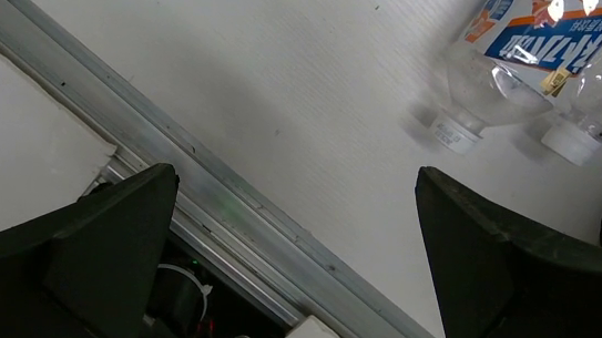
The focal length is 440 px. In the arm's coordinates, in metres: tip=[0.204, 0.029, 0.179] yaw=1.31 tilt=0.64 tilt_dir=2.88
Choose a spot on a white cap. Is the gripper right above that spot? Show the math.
White cap: at (567, 139)
Going straight down, the gripper lands at: (302, 90)
Offset right in the image ≈ 0.171 m
Offset up in the image ≈ -0.023 m
Image right, in the arm's axes = (cos(yaw), sin(yaw)) = (cos(1.31), sin(1.31)) = (0.258, 0.966)
Image up, in the arm's axes = (-sin(yaw), cos(yaw)) = (-0.966, 0.258)
Move = offset right × image right + offset up × image up = 0.171 × (0.258, 0.966) + (-0.023) × (-0.966, 0.258) = (0.066, 0.159) m
Target = tip + move = (0.204, 0.029) + (0.066, 0.159) = (0.270, 0.188) m
Length of the move = √(0.066² + 0.159²) = 0.172 m
Lined up (within 0.02 m)? 0.172 ≥ 0.02, so no
